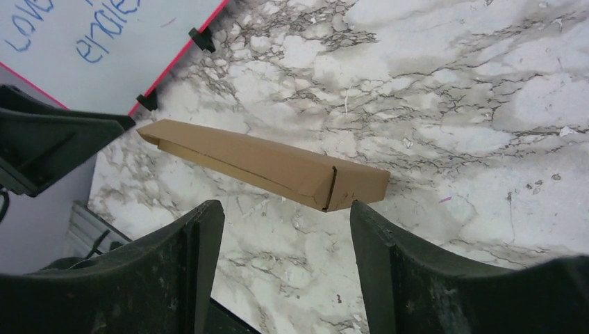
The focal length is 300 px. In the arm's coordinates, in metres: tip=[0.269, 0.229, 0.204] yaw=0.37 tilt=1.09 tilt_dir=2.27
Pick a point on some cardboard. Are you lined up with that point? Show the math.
Cardboard: at (317, 180)
Spot straight below the gripper: (391, 205)
Gap right in the image ≈ -0.006 m
Gap up in the image ≈ 0.016 m
Image right, in the arm's axes = (cos(yaw), sin(yaw)) = (cos(0.37), sin(0.37)) = (0.932, 0.362)
Image up, in the arm's axes = (-sin(yaw), cos(yaw)) = (-0.362, 0.932)
Move = gap right × image right + gap up × image up = -0.006 × (0.932, 0.362) + 0.016 × (-0.362, 0.932) = (-0.011, 0.013) m
Target = tip + move = (0.269, 0.229) + (-0.011, 0.013) = (0.258, 0.242) m
Length of the move = √((-0.011)² + 0.013²) = 0.017 m
Lined up (within 0.02 m)? 0.017 < 0.02, so yes
